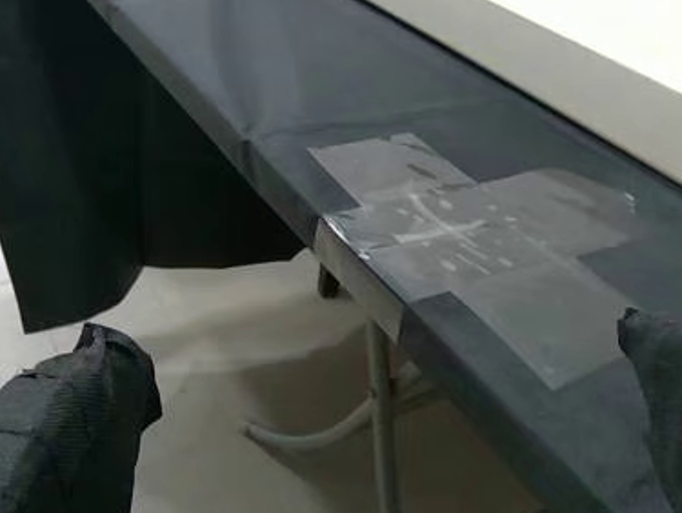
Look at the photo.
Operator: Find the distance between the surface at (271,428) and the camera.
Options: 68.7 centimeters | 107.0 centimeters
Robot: 107.0 centimeters
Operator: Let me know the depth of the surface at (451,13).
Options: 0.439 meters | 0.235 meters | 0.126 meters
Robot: 0.439 meters
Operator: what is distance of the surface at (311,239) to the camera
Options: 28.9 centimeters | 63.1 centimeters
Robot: 28.9 centimeters
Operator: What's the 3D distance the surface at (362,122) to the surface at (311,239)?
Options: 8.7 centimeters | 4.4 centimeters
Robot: 8.7 centimeters
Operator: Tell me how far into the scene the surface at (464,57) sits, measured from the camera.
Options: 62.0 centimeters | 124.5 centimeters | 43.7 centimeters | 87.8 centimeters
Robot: 43.7 centimeters
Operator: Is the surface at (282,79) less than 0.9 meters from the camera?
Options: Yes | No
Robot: Yes
